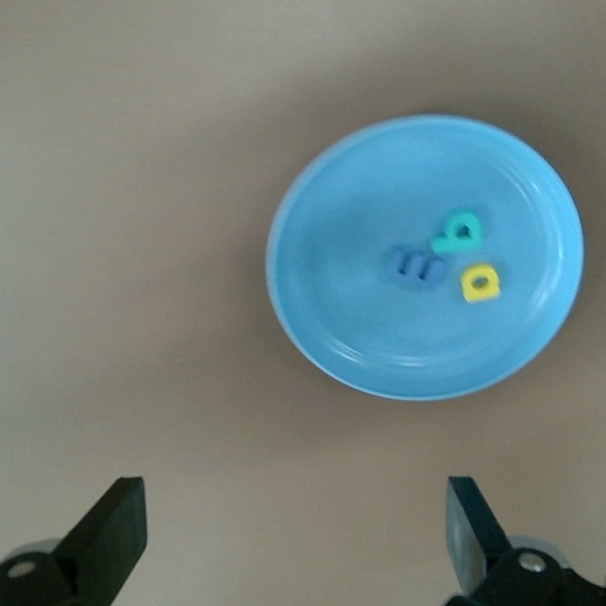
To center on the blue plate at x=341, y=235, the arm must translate right.
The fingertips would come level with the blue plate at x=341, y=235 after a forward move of one hundred seventy-nine millimetres.
